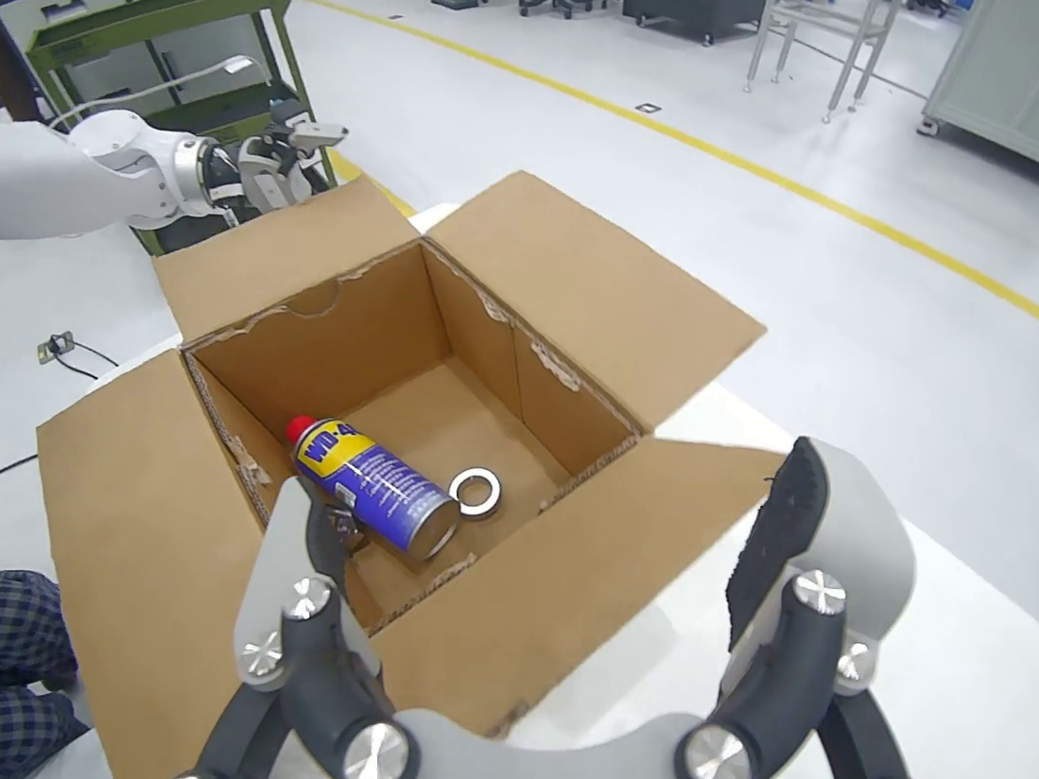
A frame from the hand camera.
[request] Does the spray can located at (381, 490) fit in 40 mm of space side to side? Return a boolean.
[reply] False
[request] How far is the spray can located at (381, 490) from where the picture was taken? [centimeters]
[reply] Approximately 38.7 cm.
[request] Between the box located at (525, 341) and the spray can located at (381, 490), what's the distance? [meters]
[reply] The distance is about 0.175 m.
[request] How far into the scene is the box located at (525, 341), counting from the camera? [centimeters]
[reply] Estimated at 36.6 cm.
